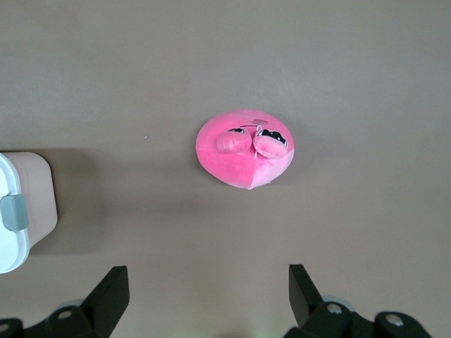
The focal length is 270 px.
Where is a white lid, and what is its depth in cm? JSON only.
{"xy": [15, 244], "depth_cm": 49.3}
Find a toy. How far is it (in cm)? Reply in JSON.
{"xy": [244, 147], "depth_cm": 41.5}
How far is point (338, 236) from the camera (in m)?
0.640
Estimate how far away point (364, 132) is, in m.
0.593
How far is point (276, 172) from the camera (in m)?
0.501
